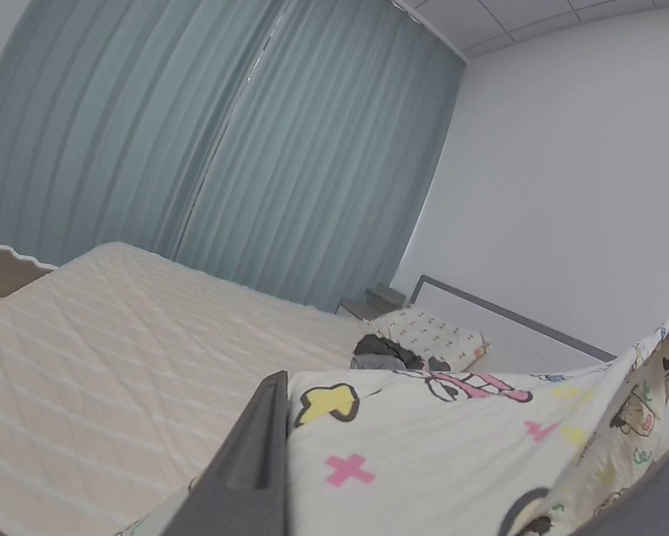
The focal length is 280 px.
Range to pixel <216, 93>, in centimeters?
Approximately 140.4 cm
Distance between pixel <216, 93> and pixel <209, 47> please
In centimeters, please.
Approximately 32.3 cm
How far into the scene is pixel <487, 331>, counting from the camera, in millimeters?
Approximately 1524 mm
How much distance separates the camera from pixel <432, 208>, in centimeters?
Approximately 223.6 cm
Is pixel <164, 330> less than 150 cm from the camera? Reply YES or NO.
YES
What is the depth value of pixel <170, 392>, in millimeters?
Approximately 529 mm
